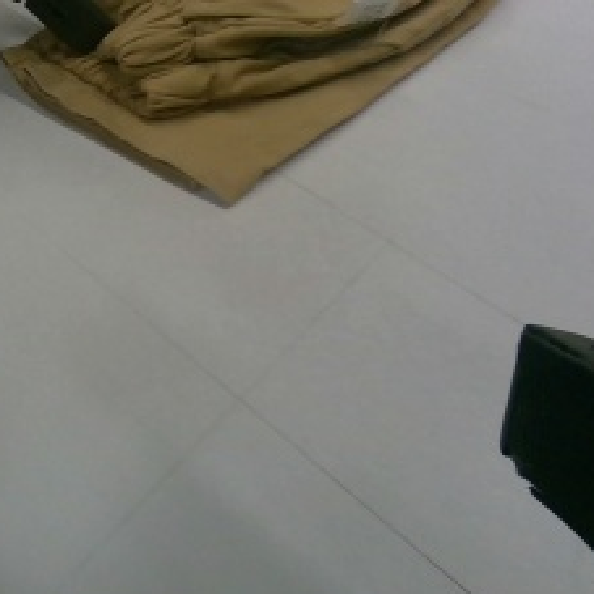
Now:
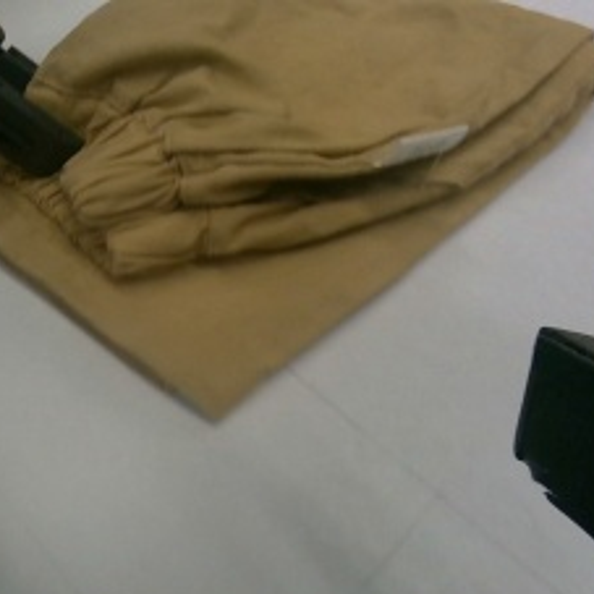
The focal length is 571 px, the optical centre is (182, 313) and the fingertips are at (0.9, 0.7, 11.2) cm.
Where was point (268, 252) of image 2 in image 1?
[260, 98]
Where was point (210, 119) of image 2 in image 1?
out of view
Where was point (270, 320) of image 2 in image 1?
[265, 139]
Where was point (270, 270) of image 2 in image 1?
[263, 109]
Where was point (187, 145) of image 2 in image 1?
[200, 11]
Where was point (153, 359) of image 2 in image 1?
[180, 166]
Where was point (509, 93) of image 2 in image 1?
out of view
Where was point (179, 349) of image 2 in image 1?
[199, 159]
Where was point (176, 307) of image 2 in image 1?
[194, 134]
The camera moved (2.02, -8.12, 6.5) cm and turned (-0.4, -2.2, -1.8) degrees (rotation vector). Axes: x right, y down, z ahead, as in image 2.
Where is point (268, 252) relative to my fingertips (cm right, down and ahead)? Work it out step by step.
In image 1: (260, 98)
Lens distortion: small
Without the rotation = (260, 98) rotated by (0.4, 2.2, 1.8) degrees = (290, 95)
Parallax in y = 95 - 252 = -157 px
Pixels from centre = 95 - 313 = -218 px
Depth = (focal length * move down - pixels from centre * move ahead) / parallax = (571 * (-8.12) - (-218) * 6.5) / (-157) = (-4636.52 - (-1417)) / (-157) = -3219.52 / (-157) = 20.5 cm
Right of the camera = (x - centre x) * depth / focal length = (268 - 182) * 20.5 / 571 = 3.1 cm
Down from the camera = (y - centre y) * depth / focal length = (252 - 313) * 20.5 / 571 = -2.2 cm
Offset = (right, down, depth) - fingertips = (3.1, -2.2, 20.5) - (0.9, 0.7, 11.2) = (2.2, -2.9, 9.3) cm
If I closed now, would that point be between the fingertips? no
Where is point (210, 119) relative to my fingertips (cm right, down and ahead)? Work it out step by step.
In image 1: out of view, so can't triangulate
Estimated depth ≈ 19.6 cm
Right of the camera = (x - centre x) * depth / focal length = (210 - 182) * 19.6 / 571 = 1.0 cm
Down from the camera = (y - centre y) * depth / focal length = (119 - 313) * 19.6 / 571 = -6.7 cm
Offset = (right, down, depth) - fingertips = (1.0, -6.7, 19.6) - (0.9, 0.7, 11.2) = (0.1, -7.4, 8.4) cm
If I closed now, would that point be between the fingertips? no
